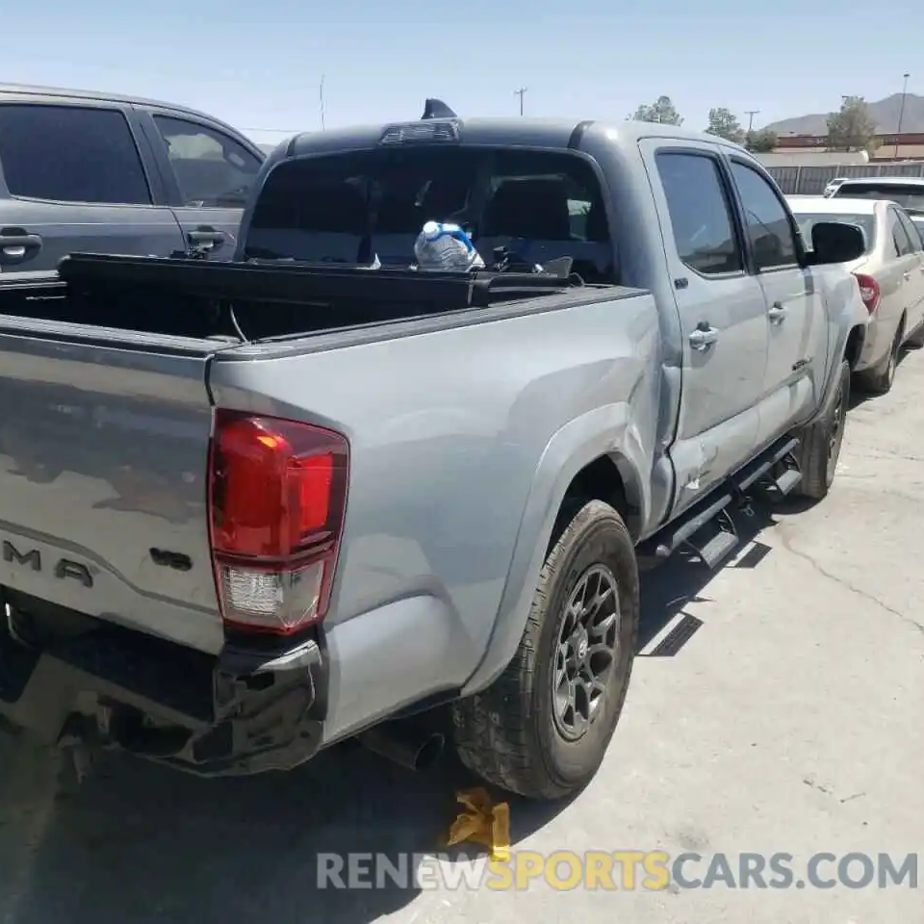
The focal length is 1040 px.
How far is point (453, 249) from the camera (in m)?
3.49
